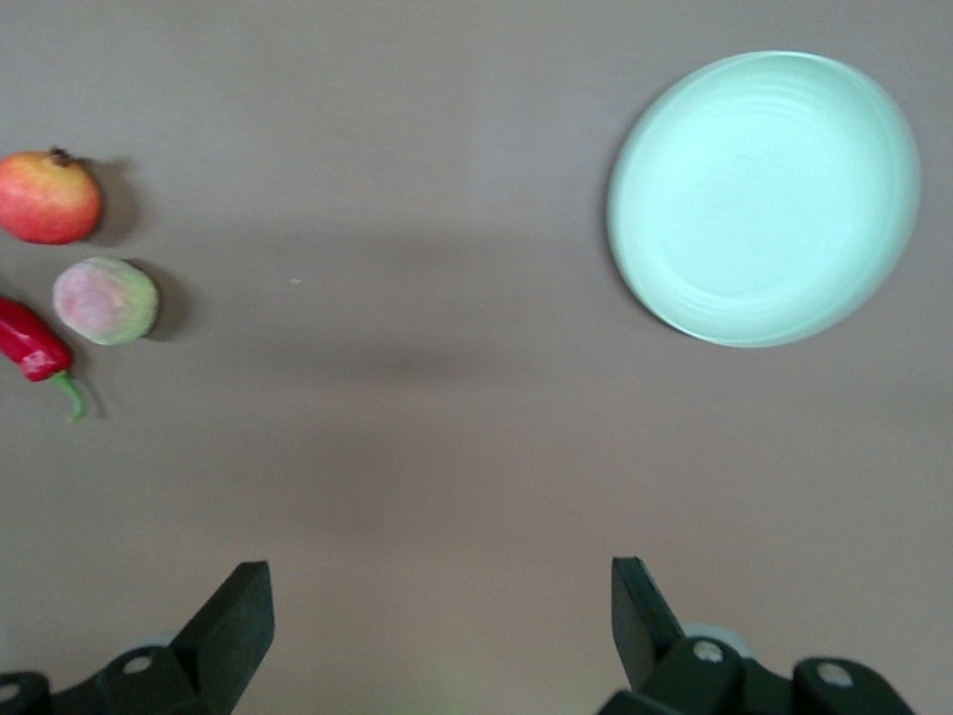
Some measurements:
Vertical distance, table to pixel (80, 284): 6.0 centimetres.
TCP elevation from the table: 37.0 centimetres.
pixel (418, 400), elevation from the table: 0.0 centimetres.
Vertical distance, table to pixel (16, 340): 3.0 centimetres.
